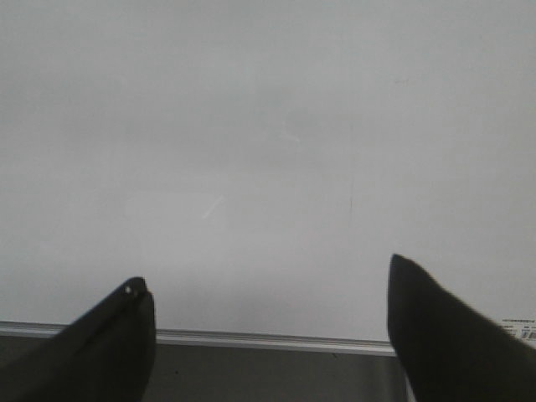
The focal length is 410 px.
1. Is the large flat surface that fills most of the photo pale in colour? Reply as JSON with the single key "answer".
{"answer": "yes"}
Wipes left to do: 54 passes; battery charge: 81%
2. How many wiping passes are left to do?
54 passes
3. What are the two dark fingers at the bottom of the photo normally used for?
They are normally used for gripping and picking up objects.
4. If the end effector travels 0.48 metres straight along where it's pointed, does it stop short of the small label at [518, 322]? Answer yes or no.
no
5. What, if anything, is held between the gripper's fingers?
Nothing is held between the gripper's fingers.
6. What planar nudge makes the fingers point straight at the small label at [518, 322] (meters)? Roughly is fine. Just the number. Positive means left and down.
[-0.22, +0.17]
